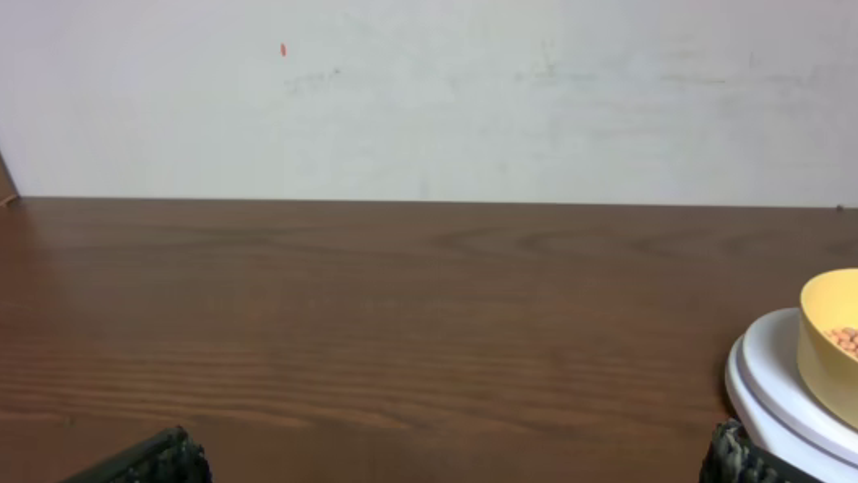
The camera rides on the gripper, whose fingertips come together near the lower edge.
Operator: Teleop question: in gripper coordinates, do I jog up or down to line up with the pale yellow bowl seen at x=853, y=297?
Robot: down
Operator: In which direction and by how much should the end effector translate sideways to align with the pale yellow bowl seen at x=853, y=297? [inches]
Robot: right by 9.5
